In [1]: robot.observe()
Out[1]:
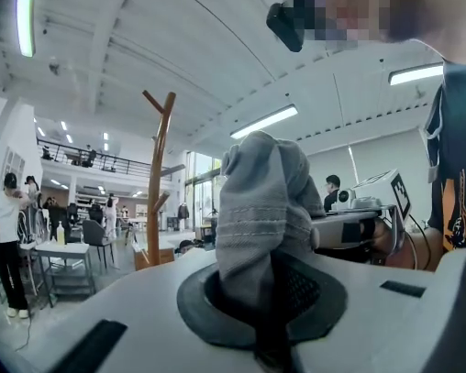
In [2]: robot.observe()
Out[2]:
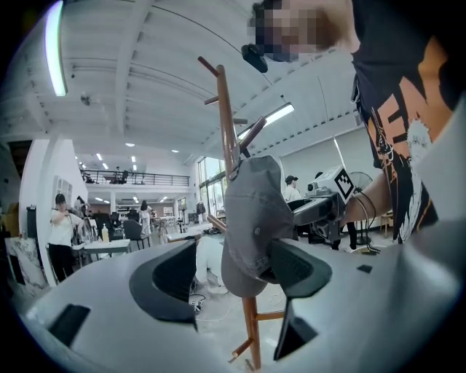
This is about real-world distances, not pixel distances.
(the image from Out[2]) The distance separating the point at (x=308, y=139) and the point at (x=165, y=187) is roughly 20.2 feet.
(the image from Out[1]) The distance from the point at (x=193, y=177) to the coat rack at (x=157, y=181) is 16.7 feet.
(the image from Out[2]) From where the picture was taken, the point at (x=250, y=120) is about 7.1 feet away.
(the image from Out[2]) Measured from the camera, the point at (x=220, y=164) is 15.5 feet away.
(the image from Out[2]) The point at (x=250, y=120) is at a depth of 7.0 feet.
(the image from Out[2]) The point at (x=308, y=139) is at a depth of 8.6 feet.
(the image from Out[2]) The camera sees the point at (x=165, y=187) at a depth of 16.4 feet.
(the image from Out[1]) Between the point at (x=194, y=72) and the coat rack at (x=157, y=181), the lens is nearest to the coat rack at (x=157, y=181).
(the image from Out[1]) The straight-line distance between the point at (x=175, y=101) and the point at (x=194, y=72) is 2.1 feet.
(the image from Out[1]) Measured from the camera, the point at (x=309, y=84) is 4.7 feet away.
